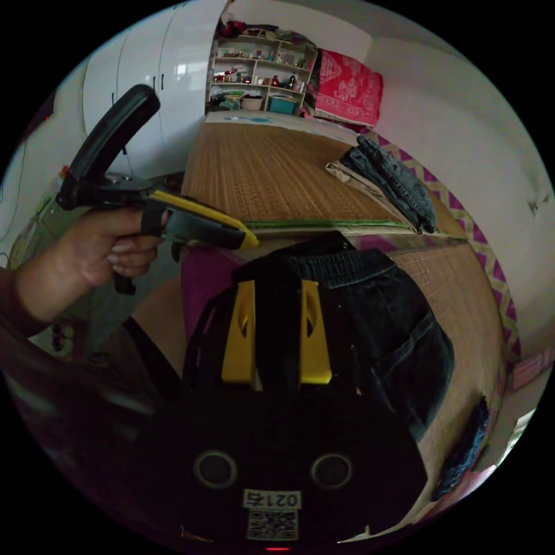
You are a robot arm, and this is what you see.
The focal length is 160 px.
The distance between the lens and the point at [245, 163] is 17.4 inches.
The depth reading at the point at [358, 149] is 17.3 inches.
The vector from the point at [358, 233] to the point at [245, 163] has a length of 16.1 inches.
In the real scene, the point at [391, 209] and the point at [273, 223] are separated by 17.6 inches, point to point.
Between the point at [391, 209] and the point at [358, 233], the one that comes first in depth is the point at [358, 233].
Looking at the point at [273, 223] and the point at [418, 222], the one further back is the point at [418, 222].
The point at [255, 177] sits 15.8 inches from the camera.
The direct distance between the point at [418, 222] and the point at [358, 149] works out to 13.3 inches.
